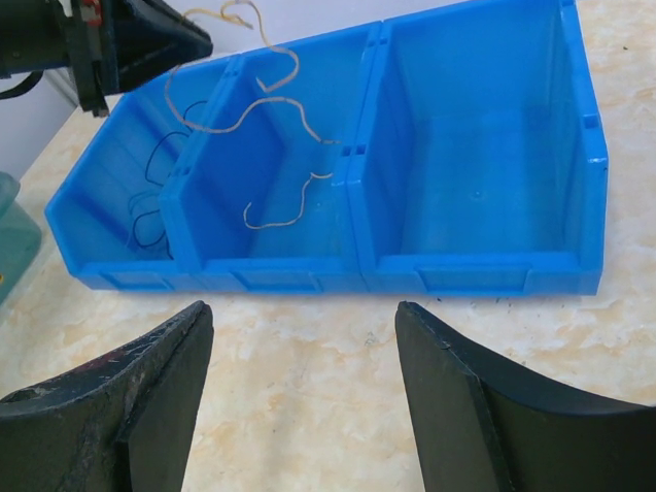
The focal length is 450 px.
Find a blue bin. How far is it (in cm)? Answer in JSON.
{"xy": [479, 162], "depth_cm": 41.4}
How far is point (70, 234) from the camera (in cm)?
43.2
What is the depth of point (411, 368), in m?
0.13
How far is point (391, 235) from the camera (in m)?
0.36
